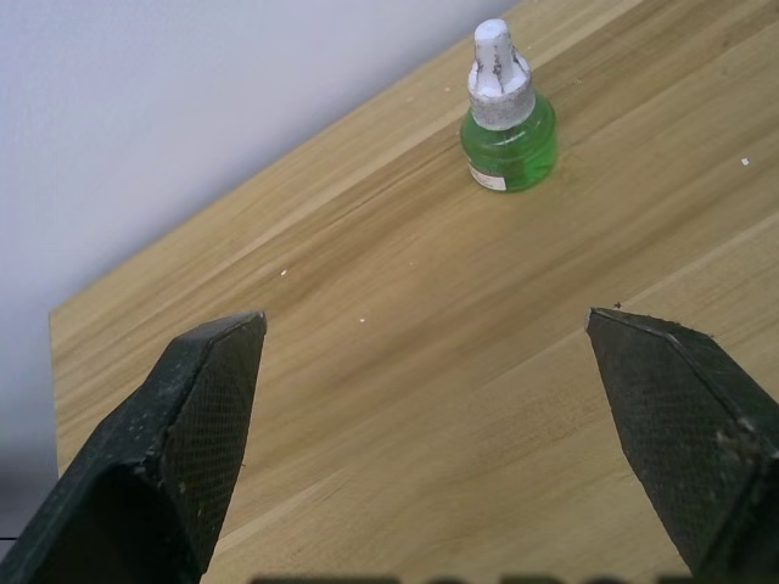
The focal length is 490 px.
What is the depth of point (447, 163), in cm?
27.3
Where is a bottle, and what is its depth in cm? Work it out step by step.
Position in the image: (506, 130)
Opposite edges: (508, 28), (508, 190)
Size in pixels = 190 − 28 = 162 px
Physical size ≈ 7.7 cm
Depth = focal length × physical size ÷ size in pixels = 490 × 7.7 ÷ 162 = 23.3 cm
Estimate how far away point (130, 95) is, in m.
0.256
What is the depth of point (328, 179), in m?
0.300
